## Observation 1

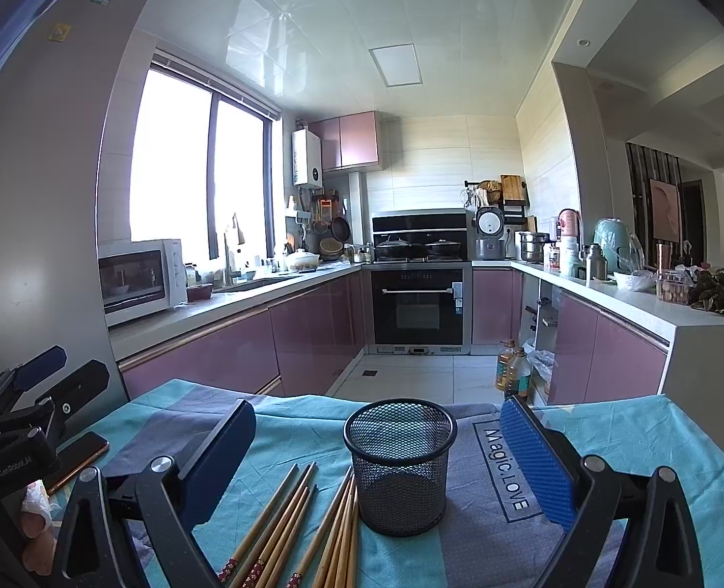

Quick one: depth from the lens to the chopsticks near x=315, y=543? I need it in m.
0.19 m.
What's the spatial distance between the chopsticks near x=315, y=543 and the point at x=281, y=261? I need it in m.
2.41 m.
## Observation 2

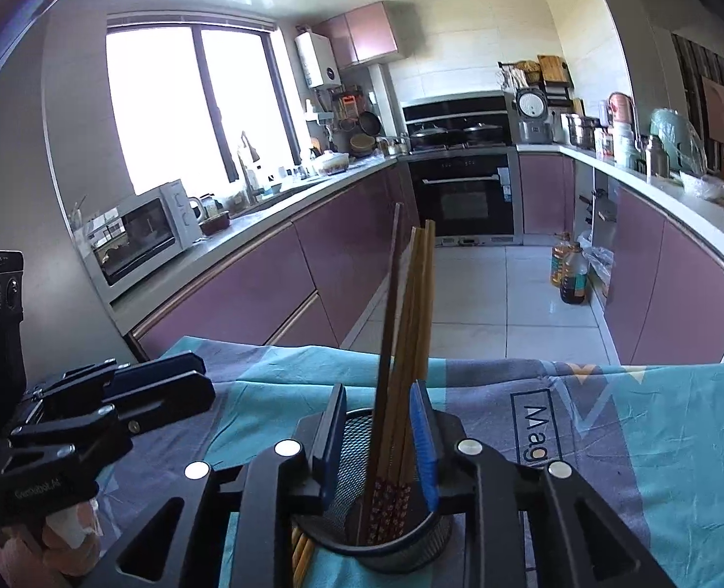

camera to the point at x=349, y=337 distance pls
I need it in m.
1.58 m.
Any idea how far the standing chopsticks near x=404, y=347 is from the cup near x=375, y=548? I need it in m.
0.10 m.
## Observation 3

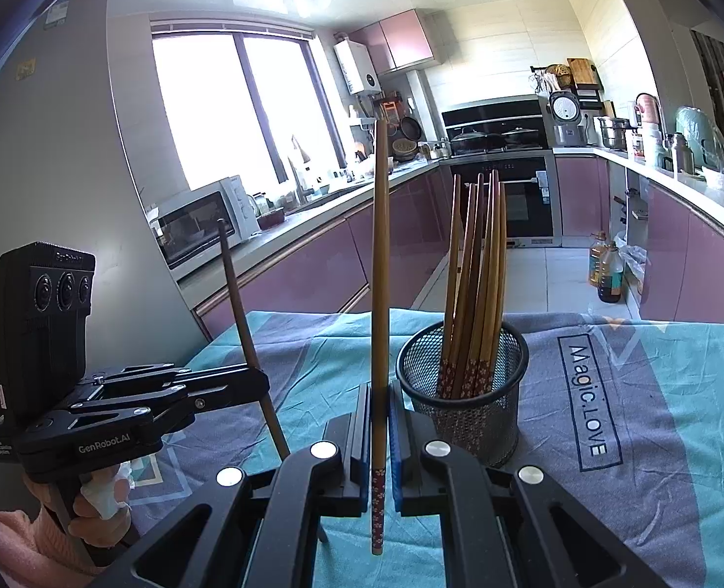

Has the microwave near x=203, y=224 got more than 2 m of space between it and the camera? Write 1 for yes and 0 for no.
0
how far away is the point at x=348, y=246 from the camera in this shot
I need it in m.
1.24 m.
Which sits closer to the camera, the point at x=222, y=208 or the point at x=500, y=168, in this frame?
The point at x=222, y=208.
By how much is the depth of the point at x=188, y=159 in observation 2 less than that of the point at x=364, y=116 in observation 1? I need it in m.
1.31 m.
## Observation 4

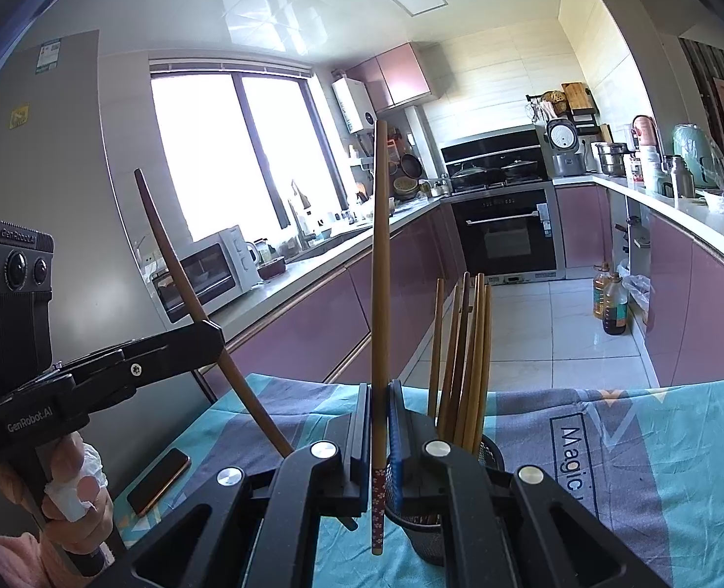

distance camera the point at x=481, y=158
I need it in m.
2.30 m.
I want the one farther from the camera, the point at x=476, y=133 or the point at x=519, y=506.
The point at x=476, y=133.
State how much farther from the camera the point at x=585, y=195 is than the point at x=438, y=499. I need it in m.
1.65 m.
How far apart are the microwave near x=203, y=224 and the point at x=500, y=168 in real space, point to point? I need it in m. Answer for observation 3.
2.12 m.
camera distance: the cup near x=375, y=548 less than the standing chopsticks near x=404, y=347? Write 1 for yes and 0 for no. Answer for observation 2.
1
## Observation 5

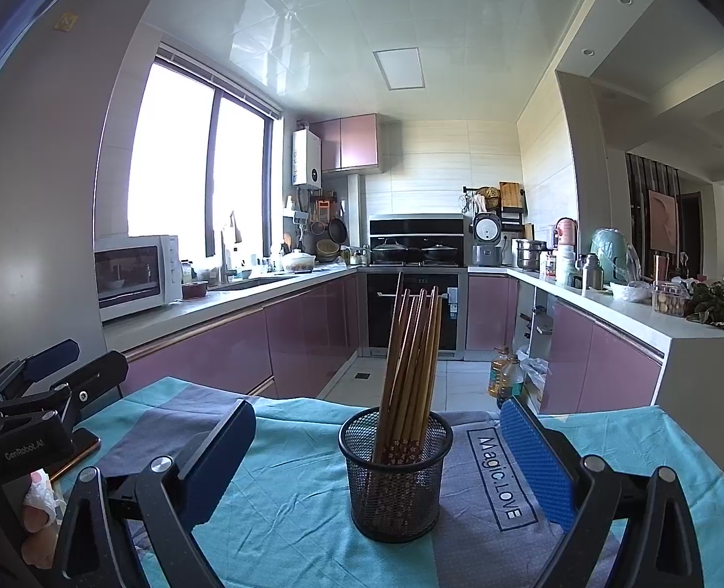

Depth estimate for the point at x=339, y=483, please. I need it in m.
0.28 m.
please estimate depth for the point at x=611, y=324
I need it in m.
0.70 m.
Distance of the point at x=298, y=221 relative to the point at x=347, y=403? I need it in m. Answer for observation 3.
0.90 m.
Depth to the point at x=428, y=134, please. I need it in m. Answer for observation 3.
2.66 m.
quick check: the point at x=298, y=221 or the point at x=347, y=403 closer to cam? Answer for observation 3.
The point at x=347, y=403.
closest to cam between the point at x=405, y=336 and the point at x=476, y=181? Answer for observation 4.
The point at x=405, y=336.
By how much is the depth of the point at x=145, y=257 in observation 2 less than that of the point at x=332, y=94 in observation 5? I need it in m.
1.48 m.
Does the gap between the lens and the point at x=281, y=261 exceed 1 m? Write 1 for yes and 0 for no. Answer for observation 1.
1
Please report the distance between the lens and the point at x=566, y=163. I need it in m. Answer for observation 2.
1.65 m.
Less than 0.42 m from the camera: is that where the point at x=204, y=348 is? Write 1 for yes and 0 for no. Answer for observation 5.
0
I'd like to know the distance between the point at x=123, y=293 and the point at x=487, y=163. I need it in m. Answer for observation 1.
3.11 m.
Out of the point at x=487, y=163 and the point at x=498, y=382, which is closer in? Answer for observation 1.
The point at x=498, y=382.
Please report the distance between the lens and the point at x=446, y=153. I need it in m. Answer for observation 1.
2.80 m.
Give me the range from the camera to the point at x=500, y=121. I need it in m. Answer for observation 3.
2.08 m.
